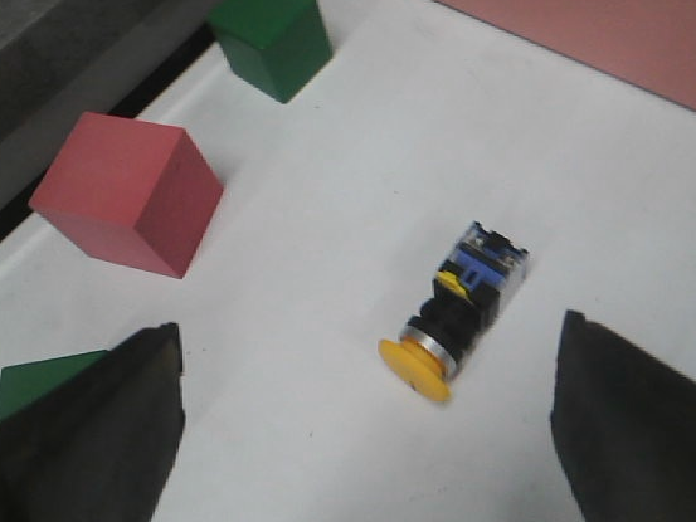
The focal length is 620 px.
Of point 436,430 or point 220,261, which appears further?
point 220,261

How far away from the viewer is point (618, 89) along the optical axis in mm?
339

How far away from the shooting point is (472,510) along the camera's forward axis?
268 mm

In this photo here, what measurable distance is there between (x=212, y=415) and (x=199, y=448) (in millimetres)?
15

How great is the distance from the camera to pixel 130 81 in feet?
1.24

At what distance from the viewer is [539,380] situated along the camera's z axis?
0.29 m

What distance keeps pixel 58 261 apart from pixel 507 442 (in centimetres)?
26.2

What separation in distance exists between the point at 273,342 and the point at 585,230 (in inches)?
6.61

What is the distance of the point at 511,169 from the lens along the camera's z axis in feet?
1.09

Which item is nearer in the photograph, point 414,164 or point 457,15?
point 414,164

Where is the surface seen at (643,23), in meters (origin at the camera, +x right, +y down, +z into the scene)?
(0.146, -0.117, 0.296)

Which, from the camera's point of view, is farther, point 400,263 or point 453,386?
point 400,263

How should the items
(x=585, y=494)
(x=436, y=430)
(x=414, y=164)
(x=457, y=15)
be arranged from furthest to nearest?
(x=457, y=15) > (x=414, y=164) > (x=436, y=430) > (x=585, y=494)

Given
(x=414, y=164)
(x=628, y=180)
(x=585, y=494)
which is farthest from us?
(x=414, y=164)

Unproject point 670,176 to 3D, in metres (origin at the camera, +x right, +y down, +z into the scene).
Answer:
(0.165, -0.043, 0.312)

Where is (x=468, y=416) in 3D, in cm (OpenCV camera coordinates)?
(5.5, 7.1, 28.5)

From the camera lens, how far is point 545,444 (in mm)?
274

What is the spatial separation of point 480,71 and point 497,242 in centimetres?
13.7

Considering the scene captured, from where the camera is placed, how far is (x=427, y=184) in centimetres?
34.0

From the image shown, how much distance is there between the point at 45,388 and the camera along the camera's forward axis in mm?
272

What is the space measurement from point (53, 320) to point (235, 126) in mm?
151

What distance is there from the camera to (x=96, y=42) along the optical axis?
34.2 cm

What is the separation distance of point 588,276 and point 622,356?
0.738 ft
